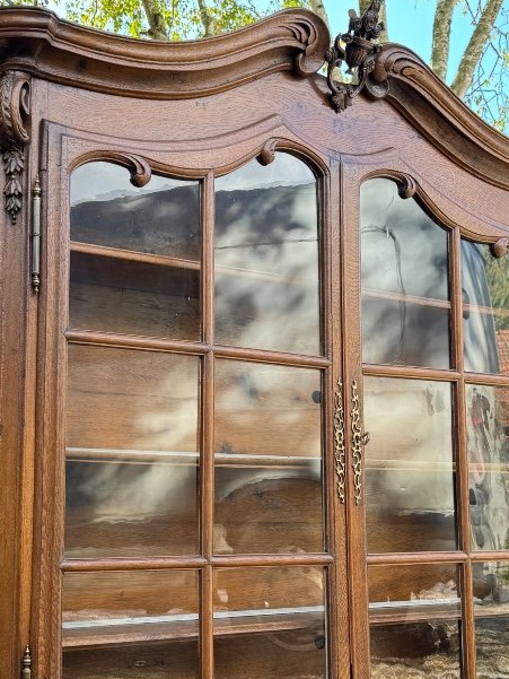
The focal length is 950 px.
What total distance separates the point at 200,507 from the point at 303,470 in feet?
1.17

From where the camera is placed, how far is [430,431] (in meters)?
2.93

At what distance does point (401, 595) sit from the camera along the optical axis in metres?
2.74

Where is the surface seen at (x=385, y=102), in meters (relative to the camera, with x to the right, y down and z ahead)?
(0.39, -0.71, 2.95)

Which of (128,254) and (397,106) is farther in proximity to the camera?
(397,106)

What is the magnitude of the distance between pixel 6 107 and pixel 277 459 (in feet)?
3.73

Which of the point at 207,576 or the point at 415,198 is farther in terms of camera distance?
the point at 415,198

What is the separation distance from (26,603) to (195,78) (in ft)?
4.54

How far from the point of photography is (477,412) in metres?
3.04

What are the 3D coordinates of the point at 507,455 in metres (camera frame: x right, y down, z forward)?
(0.82, 0.38, 3.10)

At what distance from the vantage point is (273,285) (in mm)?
2667

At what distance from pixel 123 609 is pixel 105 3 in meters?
5.74

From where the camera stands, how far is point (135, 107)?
2444mm

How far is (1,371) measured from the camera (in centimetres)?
216

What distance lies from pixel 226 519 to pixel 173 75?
1.15 metres

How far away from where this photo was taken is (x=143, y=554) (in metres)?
2.31

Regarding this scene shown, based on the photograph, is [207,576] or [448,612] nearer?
[207,576]

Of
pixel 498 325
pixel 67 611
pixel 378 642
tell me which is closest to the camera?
pixel 67 611

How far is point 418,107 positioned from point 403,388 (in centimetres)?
86

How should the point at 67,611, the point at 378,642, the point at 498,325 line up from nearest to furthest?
the point at 67,611 < the point at 378,642 < the point at 498,325

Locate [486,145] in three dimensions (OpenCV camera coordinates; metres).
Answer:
(0.74, -0.61, 3.13)

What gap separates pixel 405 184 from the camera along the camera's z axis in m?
2.95

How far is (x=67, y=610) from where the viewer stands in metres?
2.17
